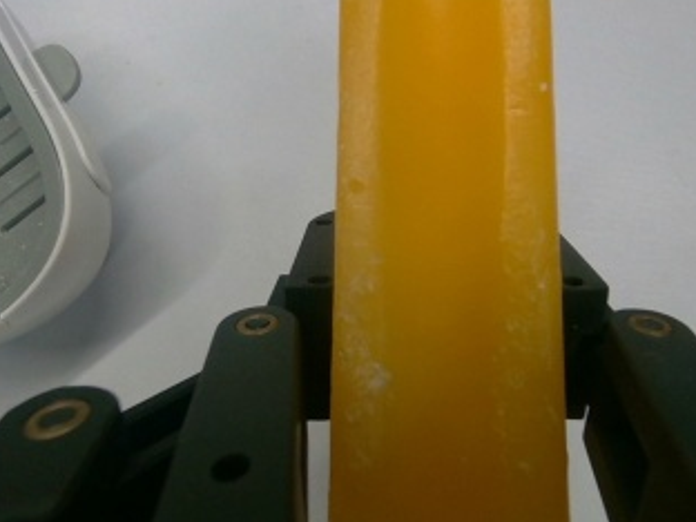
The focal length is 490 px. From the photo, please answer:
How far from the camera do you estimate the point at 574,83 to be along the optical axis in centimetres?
20.3

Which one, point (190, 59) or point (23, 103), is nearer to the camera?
point (23, 103)

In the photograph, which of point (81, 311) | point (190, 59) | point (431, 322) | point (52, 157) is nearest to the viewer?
point (431, 322)

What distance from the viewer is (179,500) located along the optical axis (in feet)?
0.162

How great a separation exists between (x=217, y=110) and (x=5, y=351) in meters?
0.119

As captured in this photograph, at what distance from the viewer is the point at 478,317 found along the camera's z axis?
69 mm

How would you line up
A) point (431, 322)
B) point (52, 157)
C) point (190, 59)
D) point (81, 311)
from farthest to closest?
point (190, 59) > point (81, 311) > point (52, 157) > point (431, 322)

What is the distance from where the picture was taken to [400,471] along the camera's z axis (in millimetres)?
68

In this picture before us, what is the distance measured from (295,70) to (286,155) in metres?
0.039

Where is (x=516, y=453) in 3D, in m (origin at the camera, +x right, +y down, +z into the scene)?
(0.024, 0.027, 0.067)

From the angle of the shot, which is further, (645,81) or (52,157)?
(645,81)

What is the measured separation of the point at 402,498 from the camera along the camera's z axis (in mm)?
68

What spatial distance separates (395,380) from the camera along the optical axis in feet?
0.230

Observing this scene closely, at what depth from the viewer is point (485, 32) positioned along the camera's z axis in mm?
74

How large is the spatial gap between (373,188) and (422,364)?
2.7 cm

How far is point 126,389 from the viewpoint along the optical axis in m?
0.181

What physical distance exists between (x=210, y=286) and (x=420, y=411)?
0.443ft

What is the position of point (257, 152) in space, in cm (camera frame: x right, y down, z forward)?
(-3.6, -4.4, 20.0)

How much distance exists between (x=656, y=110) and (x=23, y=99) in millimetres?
234

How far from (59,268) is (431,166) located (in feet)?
0.388

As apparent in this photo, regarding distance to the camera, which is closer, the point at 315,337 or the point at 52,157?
the point at 315,337

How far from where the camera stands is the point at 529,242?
7.0 cm

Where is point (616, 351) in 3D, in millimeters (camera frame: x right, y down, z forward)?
(40, 14, 69)
